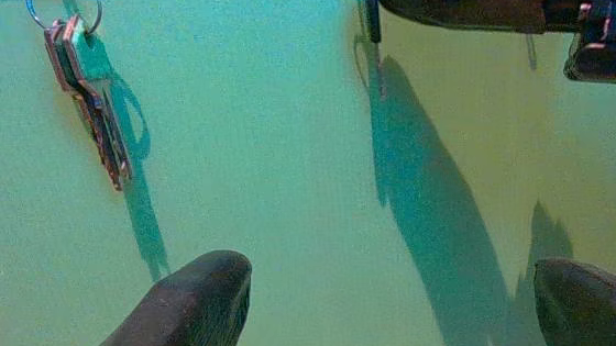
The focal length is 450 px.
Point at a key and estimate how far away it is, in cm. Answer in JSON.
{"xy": [91, 68], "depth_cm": 14.4}
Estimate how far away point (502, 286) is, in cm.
28.7
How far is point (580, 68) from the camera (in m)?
0.148
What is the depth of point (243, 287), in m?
0.094
